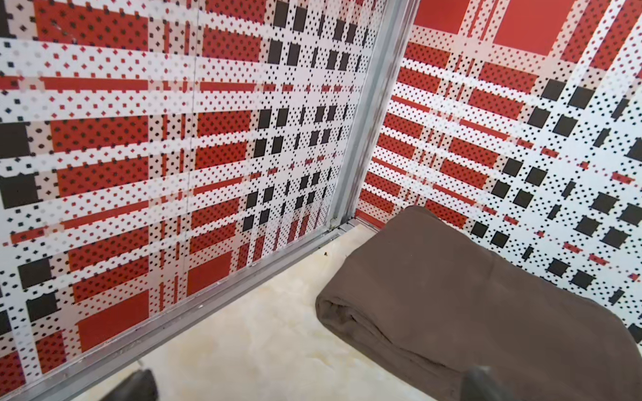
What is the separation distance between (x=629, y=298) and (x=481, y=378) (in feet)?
1.688

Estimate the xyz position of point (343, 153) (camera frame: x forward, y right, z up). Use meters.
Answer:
(0.569, 0.038, 0.078)

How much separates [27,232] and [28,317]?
76 millimetres

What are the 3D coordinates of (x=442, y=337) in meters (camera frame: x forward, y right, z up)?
(0.330, 0.122, -0.130)

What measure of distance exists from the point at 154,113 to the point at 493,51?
1.419 feet

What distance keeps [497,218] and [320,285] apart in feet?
0.974

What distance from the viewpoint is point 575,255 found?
1.521 ft

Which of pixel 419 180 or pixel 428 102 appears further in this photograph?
pixel 419 180

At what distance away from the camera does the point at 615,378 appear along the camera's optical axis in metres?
0.338

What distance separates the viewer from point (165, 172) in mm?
296

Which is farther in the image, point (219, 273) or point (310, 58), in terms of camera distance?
point (219, 273)

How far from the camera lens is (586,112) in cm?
41.5

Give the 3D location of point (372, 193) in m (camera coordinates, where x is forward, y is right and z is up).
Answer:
(0.605, 0.096, 0.011)

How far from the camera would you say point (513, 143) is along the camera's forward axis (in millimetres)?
466

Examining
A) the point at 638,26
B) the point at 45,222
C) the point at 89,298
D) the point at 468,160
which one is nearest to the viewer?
the point at 45,222

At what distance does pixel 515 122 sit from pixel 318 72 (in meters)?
0.279

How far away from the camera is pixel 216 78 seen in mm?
298

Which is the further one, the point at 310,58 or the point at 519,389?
the point at 310,58

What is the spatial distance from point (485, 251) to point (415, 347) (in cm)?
21.8

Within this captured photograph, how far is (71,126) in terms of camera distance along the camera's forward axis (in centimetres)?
21.8

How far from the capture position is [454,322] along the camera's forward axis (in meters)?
0.351

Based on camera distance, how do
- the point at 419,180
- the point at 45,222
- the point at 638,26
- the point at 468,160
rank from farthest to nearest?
the point at 419,180, the point at 468,160, the point at 638,26, the point at 45,222

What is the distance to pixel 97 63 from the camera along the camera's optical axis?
0.215 metres
